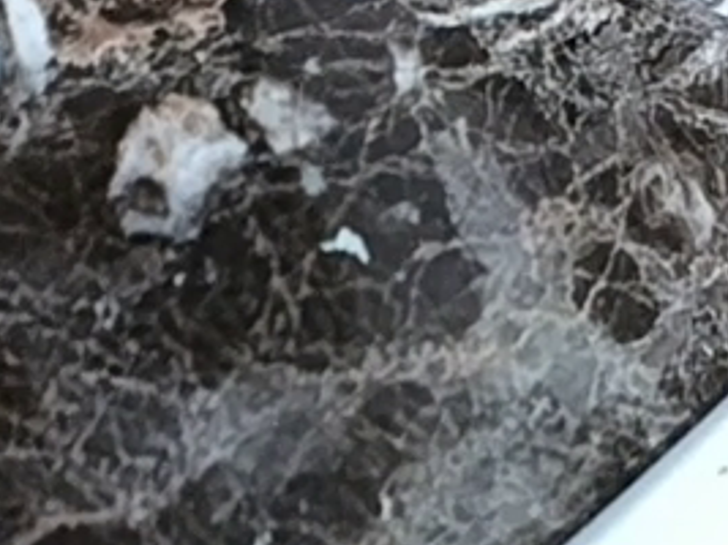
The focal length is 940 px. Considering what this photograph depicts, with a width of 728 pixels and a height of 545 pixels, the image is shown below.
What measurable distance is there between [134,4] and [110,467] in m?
0.048

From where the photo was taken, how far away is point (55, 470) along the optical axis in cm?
8.3

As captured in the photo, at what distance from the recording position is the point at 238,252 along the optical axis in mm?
98

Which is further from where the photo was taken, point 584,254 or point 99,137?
point 584,254

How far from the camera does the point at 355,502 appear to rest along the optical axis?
0.102 metres

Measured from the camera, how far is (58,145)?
0.088m

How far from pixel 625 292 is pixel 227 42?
0.070 meters

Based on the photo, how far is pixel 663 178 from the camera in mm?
146

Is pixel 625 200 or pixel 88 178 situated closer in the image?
pixel 88 178

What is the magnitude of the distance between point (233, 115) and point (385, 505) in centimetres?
4.7

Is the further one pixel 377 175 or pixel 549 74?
pixel 549 74

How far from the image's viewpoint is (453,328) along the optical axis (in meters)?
0.114

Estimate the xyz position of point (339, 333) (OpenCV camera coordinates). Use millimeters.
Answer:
(-3, 7, 104)

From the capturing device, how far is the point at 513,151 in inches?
4.95

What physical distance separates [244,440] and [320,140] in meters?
0.035

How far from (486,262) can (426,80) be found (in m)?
0.025

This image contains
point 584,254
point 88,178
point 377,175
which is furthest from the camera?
point 584,254

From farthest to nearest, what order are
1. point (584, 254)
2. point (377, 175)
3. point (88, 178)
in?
point (584, 254), point (377, 175), point (88, 178)

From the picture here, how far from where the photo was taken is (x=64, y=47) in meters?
0.090

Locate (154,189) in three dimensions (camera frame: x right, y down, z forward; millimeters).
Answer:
(-21, -9, 94)

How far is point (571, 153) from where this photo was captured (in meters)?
0.133

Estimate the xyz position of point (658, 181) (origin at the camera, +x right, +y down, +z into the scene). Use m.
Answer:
(0.047, -0.015, 0.145)

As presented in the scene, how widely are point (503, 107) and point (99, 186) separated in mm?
59
